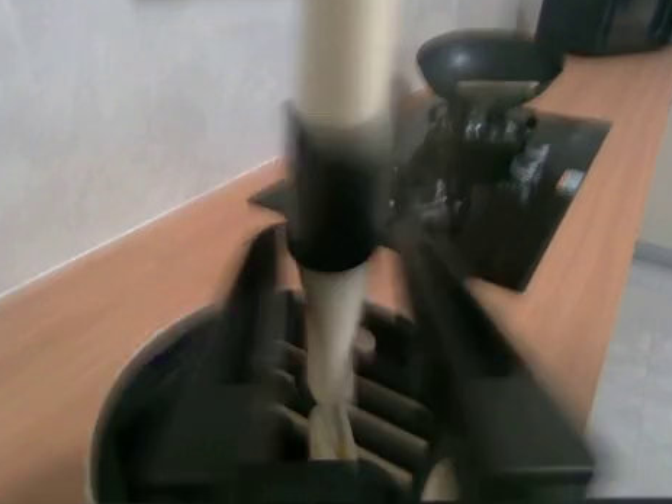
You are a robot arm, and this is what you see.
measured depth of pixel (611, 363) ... 143.4 centimeters
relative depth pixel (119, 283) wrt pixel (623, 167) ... -29.9 centimeters
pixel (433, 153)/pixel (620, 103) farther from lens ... pixel (620, 103)
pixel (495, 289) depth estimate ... 56.5 centimeters
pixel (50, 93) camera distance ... 50.1 centimeters
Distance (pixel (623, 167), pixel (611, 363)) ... 82.1 centimeters
